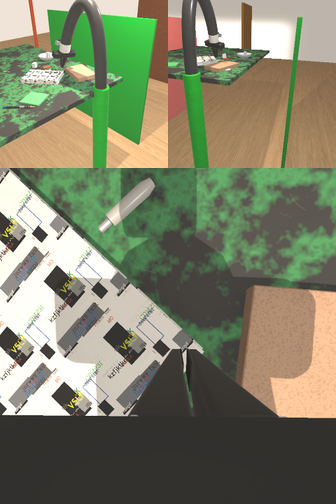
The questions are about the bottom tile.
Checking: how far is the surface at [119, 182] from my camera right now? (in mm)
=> Depth: 183 millimeters.
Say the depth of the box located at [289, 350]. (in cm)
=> I'd estimate 15.2 centimeters.
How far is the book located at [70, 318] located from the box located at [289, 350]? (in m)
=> 0.146 meters or so.
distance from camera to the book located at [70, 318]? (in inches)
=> Estimated at 6.6 inches.
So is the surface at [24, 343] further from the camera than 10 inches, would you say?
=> No
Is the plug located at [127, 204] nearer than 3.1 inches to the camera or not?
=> No
